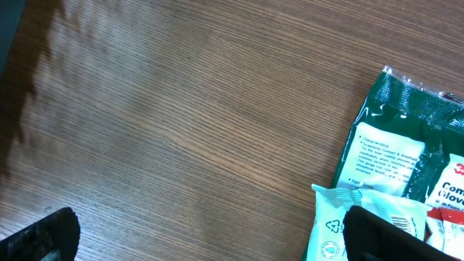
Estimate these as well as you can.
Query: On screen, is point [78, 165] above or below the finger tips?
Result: above
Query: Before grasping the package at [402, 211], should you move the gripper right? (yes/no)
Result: yes
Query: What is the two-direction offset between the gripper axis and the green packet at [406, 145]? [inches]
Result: right 5.9 in / down 1.0 in
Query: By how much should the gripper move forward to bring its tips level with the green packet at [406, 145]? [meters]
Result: about 0.104 m
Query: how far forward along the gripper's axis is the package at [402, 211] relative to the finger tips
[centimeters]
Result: about 7.0 cm
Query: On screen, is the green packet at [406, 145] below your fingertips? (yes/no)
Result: no
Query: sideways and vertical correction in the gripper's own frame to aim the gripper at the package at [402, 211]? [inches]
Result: right 5.4 in / down 2.4 in
